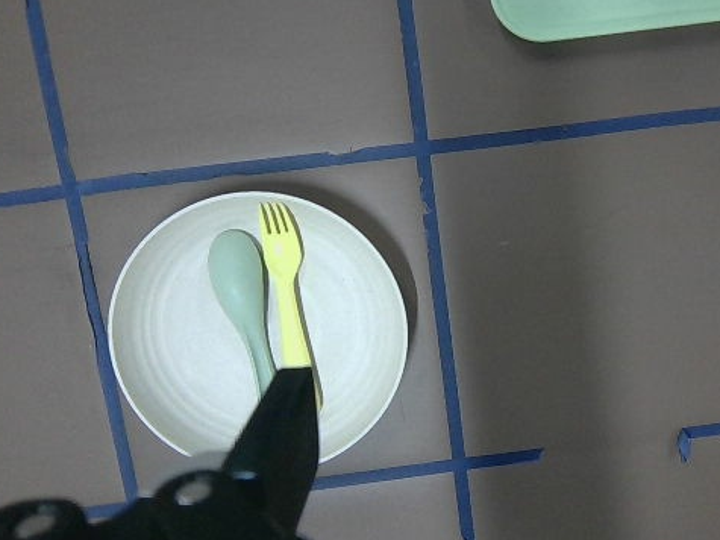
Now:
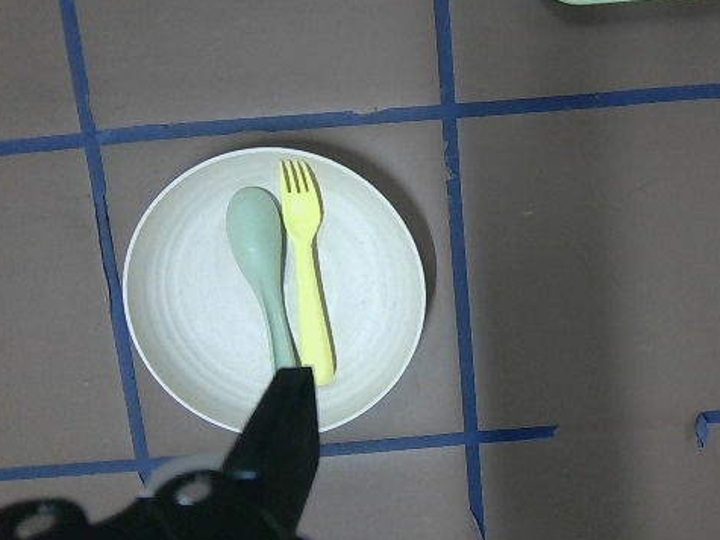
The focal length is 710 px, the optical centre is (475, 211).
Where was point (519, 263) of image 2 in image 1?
[497, 292]
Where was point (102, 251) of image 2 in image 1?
[86, 298]
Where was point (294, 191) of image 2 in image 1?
[274, 232]
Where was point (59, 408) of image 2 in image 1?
[49, 456]
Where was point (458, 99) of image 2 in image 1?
[431, 136]
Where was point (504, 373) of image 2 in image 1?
[487, 400]
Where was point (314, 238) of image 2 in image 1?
[296, 277]
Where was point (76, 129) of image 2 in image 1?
[56, 181]
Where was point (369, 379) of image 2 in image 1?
[355, 413]
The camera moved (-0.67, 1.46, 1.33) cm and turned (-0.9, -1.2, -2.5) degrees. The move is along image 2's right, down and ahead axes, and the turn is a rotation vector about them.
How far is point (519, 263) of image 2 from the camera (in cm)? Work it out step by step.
Match in image 1: (497, 292)
Lens distortion: small
With the camera's turn undone = (497, 292) rotated by (0.9, 1.2, 2.5) degrees = (509, 282)
Parallax in y = 282 − 263 = 19 px
Pixels from centre = 282 − 211 = 71 px
Depth = (focal length × move down − pixels from centre × move ahead) ÷ parallax = (710 × 1.46 − 71 × 1.33) ÷ 19 = (1036.6 − 94.43) ÷ 19 = 942.17 ÷ 19 = 49.6 cm
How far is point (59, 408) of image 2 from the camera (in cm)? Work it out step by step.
Match in image 1: (49, 456)
Lens distortion: small
With the camera's turn undone = (49, 456) rotated by (0.9, 1.2, 2.5) degrees = (61, 423)
Parallax in y = 423 − 408 = 15 px
Pixels from centre = 423 − 211 = 212 px
Depth = (focal length × move down − pixels from centre × move ahead) ÷ parallax = (710 × 1.46 − 212 × 1.33) ÷ 15 = (1036.6 − 281.96) ÷ 15 = 754.64 ÷ 15 = 50.3 cm
